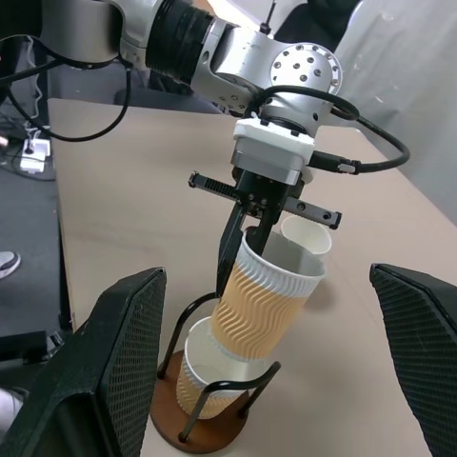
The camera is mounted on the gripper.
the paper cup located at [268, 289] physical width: 57 millimeters
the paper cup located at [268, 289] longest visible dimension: 102 millimeters
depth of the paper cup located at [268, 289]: 257 millimeters
